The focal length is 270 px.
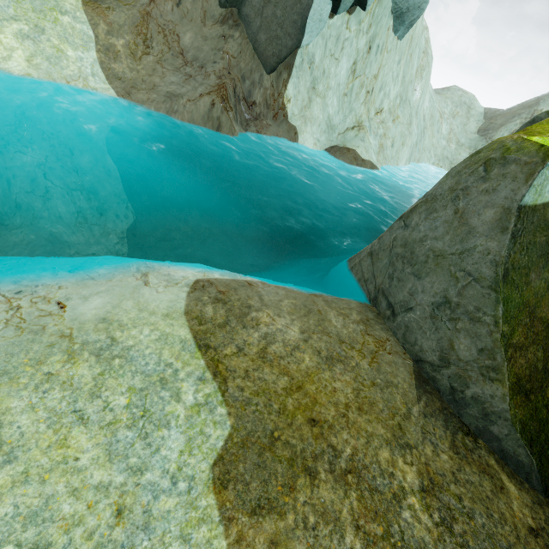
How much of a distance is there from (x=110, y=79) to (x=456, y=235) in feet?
56.8

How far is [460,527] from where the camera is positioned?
4402 mm

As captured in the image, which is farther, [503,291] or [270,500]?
[503,291]

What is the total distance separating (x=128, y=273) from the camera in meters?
6.18

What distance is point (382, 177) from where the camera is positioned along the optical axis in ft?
69.8

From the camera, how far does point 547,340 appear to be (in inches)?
220

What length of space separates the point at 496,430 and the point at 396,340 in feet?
8.16

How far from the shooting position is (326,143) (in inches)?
776

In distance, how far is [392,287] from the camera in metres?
7.39

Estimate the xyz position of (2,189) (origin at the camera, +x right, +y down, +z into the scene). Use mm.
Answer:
(-10984, -3442, 11070)

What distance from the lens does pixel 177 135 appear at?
47.9ft

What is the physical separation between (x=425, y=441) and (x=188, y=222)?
14361 mm

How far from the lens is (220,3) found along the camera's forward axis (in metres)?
15.6

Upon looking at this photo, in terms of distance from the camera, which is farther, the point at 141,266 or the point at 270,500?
the point at 141,266

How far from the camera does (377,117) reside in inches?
851

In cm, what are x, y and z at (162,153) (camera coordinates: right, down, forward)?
(-600, -651, 1472)

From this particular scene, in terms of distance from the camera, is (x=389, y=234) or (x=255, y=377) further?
(x=389, y=234)

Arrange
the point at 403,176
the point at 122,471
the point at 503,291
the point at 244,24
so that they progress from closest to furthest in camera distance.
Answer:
the point at 122,471 < the point at 503,291 < the point at 244,24 < the point at 403,176

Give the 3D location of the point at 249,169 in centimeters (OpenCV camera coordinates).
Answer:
(-153, -633, 1655)

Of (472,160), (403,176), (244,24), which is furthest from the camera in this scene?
(403,176)

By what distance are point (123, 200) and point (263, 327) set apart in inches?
457

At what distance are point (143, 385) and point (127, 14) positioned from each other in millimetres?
19523

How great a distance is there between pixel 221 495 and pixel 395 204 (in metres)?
25.6
